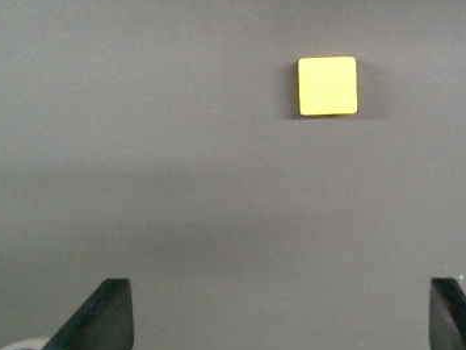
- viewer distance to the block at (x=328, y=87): 45 cm
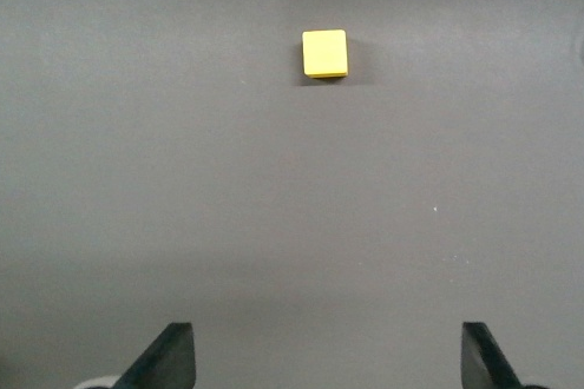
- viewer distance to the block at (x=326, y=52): 54 cm
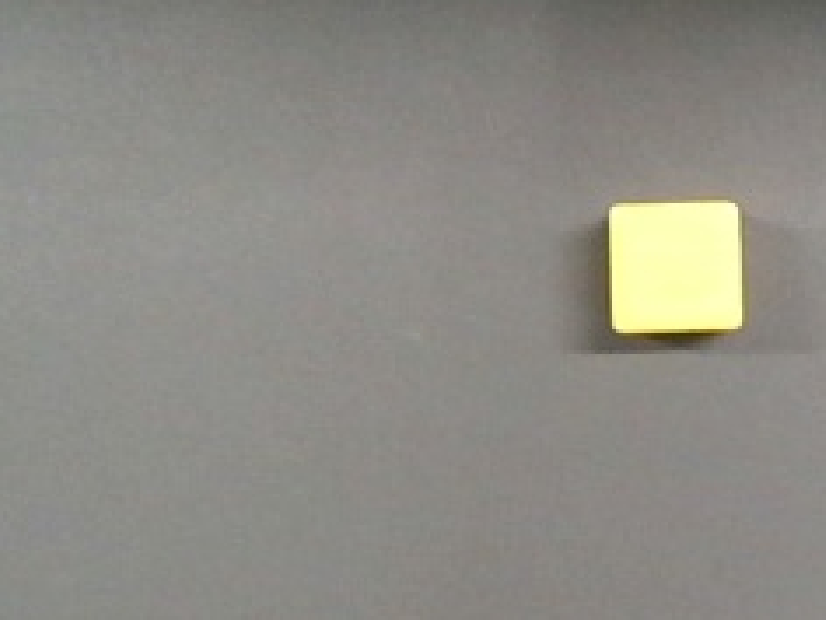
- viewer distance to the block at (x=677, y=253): 53 cm
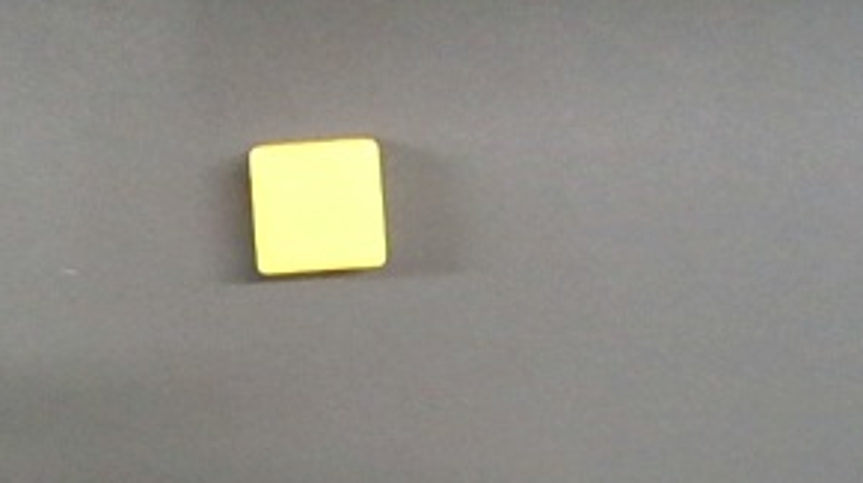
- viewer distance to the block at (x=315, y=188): 45 cm
